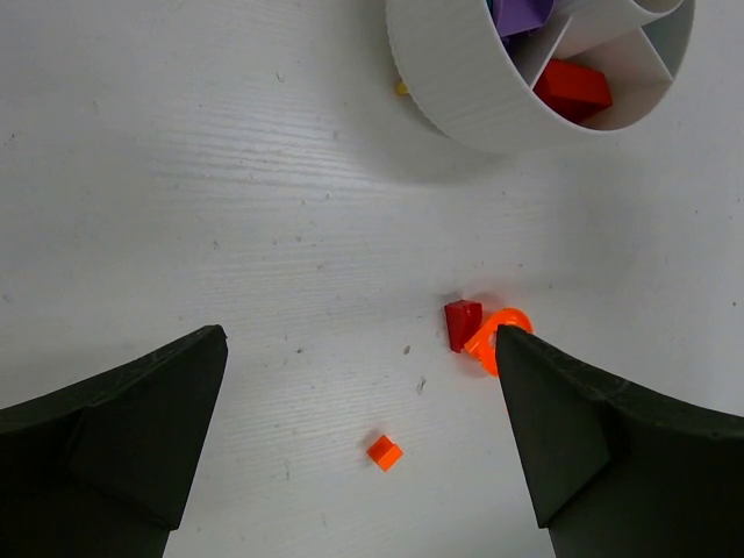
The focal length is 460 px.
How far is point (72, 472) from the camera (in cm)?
7.7
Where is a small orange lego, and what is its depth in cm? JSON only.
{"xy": [384, 452], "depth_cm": 27.6}
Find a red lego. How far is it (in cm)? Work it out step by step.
Position in the image: (463, 314)
Opposite edges: (463, 300), (463, 348)
Apparent size = 348 − 300 = 48 px
Physical size ≈ 3.1 cm
Depth = focal length × physical size ÷ apparent size = 460 × 3.1 ÷ 48 = 29.7 cm
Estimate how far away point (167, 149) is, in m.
0.217
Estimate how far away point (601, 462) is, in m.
0.080
